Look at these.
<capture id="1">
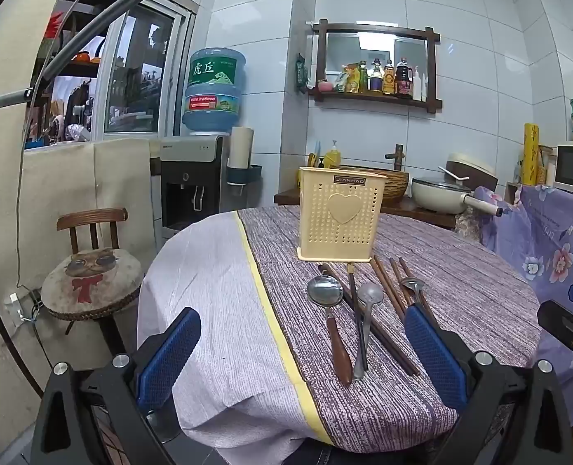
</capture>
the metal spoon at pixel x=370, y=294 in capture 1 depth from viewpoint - 303 millimetres.
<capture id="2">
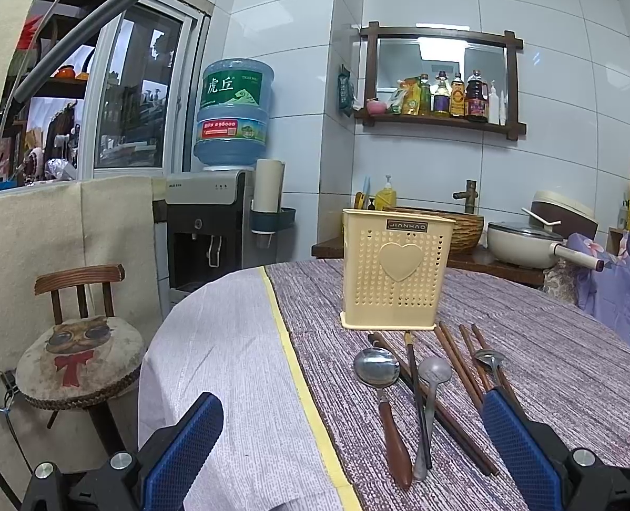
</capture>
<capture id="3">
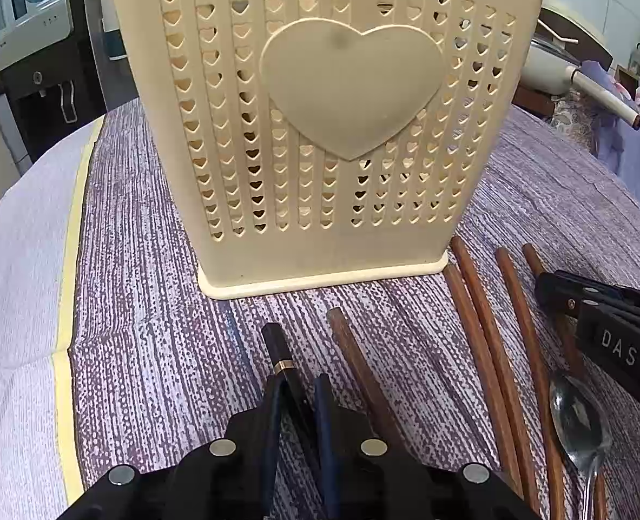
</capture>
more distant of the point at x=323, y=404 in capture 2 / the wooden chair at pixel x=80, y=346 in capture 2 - The wooden chair at pixel x=80, y=346 in capture 2.
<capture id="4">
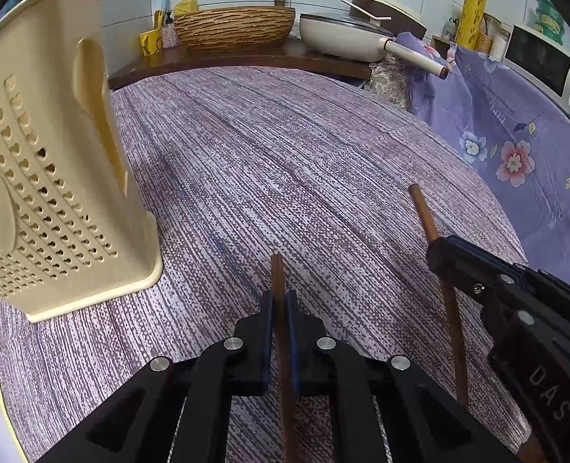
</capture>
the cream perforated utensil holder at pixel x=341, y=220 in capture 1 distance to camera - 404 millimetres.
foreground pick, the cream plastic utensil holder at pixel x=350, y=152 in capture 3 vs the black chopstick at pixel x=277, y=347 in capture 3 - The cream plastic utensil holder.
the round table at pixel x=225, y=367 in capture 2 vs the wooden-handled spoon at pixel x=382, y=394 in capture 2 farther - The round table.
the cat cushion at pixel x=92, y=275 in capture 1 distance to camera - 491 millimetres.
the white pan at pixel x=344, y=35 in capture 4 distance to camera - 440 millimetres.
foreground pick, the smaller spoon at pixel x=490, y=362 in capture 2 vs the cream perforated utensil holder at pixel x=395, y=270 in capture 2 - The smaller spoon.
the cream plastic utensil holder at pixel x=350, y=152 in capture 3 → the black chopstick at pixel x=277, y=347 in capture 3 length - 82 millimetres.
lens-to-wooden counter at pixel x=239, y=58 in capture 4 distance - 478 millimetres.
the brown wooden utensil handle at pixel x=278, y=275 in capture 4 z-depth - 133 millimetres.
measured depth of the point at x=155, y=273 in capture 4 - 126 millimetres.
